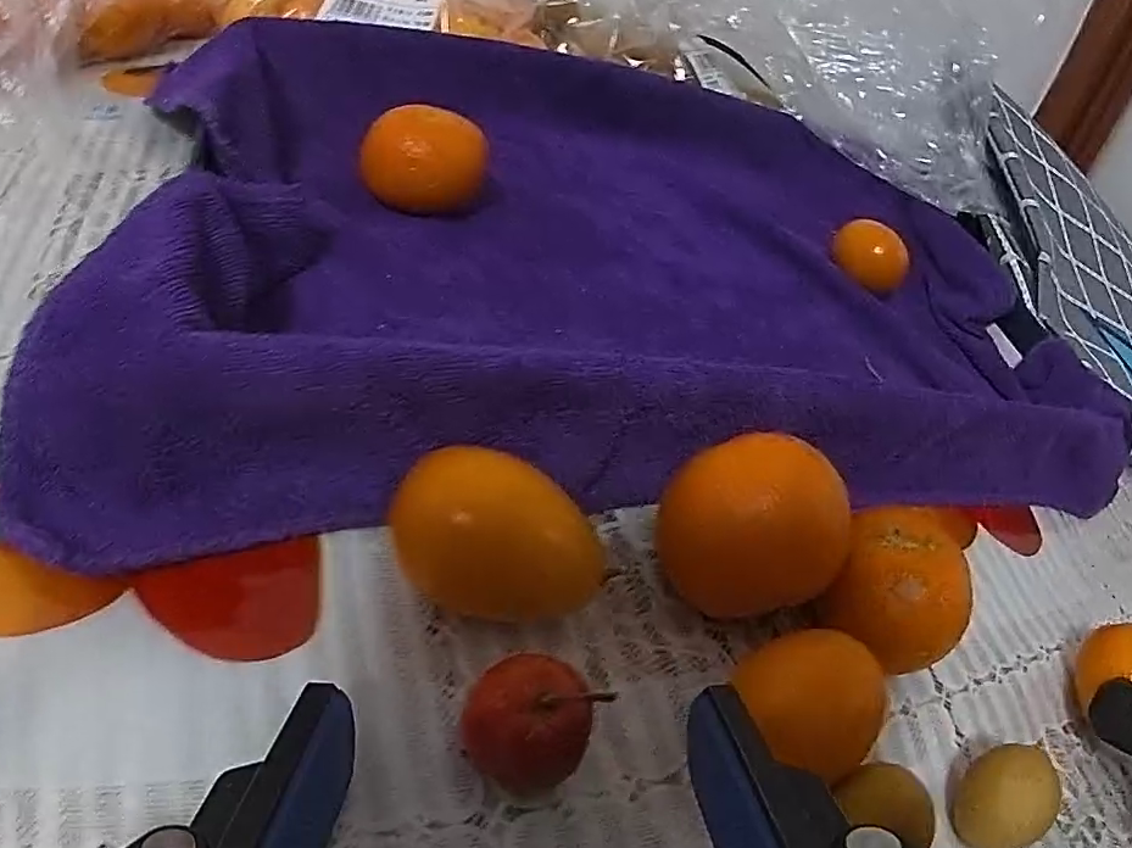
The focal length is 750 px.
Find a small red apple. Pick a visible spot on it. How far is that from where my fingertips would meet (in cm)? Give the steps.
Where the fingertips would meet: at (522, 704), depth ≈ 13.1 cm
Small red apple: at (524, 717), depth ≈ 12.0 cm
Forward = object depth − fingertip depth = 12.0 − 13.1 = -1.1 cm
Right of the fingertips ≈ 0.0 cm
Down from the fingertips ≈ -0.1 cm
Straight-line distance = √(forward² + right² + down²) = √((-1.1)² + 0.0² + (-0.1)²) = 1.1 cm
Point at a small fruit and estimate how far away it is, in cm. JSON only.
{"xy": [809, 689], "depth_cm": 12.7}
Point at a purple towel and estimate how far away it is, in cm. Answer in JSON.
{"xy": [246, 364], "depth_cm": 12.4}
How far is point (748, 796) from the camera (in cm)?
9.0
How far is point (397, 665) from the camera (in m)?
0.137
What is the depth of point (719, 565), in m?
0.144
